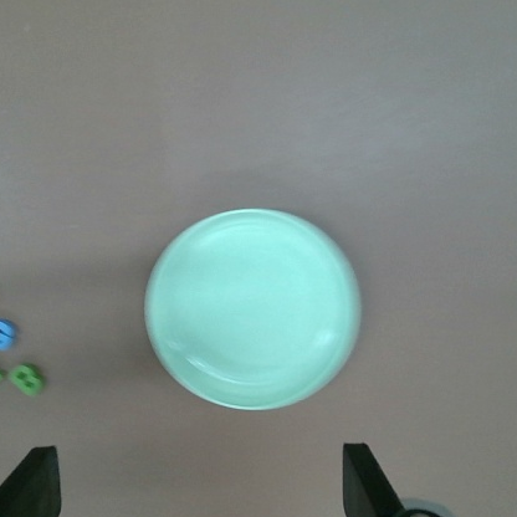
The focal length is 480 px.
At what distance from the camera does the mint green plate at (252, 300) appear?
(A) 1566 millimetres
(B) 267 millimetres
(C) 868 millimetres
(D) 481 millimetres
D
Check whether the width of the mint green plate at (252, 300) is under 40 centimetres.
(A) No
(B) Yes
B
